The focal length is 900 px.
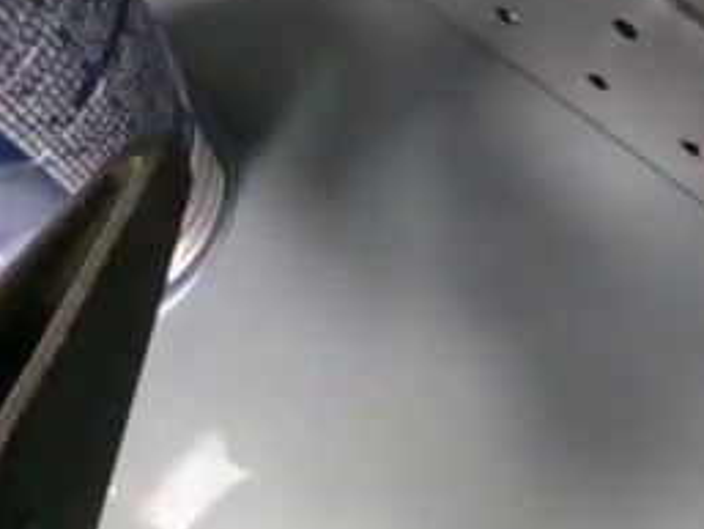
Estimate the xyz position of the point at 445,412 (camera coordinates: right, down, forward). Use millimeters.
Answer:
(21, 32, 199)

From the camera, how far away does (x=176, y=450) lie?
7.93 inches

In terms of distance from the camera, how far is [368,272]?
20.7 cm

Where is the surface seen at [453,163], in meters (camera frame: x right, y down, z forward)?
(0.025, -0.024, 0.211)

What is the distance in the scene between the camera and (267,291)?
8.16 inches

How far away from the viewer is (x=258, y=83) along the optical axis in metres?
0.22

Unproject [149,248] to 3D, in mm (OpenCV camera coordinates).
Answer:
(-24, -2, 112)

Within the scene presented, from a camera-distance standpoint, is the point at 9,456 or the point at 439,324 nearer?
the point at 9,456

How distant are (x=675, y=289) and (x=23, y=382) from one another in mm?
155

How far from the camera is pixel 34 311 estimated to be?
0.10m

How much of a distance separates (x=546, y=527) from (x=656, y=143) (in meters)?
0.09

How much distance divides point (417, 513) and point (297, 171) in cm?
8.2

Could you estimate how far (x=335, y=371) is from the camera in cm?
20.2

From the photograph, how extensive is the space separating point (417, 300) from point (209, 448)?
5.5 centimetres

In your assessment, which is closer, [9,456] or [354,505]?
[9,456]

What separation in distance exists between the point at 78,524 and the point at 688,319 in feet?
0.49

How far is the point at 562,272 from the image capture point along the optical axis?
0.20 m

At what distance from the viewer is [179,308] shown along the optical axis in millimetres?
208

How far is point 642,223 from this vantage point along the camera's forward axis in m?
0.20

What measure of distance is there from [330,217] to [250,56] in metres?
0.04
